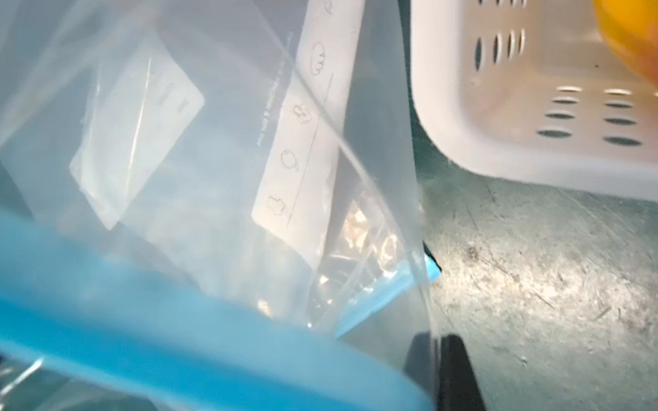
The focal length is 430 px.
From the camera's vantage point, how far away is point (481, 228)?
0.597 ft

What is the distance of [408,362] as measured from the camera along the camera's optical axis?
90mm

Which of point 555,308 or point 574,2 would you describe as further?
point 555,308

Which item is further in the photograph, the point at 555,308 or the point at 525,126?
the point at 555,308

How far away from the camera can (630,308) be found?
15.7cm

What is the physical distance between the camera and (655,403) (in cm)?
16.5

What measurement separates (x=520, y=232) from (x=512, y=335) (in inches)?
1.85

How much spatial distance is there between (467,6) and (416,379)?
0.236 feet

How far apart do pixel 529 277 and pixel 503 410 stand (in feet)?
0.221

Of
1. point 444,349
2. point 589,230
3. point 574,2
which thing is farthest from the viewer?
point 589,230

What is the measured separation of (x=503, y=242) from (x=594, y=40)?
0.283 ft

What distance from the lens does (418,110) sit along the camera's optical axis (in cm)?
9.2

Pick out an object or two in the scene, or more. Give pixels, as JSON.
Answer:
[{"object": "band", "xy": [76, 290]}]

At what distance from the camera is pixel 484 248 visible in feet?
0.604

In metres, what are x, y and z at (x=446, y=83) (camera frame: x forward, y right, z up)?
(0.087, 0.025, 0.024)

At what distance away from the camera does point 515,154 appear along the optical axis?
0.269 ft

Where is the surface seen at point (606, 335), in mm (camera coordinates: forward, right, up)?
(167, 114, -51)

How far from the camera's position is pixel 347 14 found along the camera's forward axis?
0.178 m
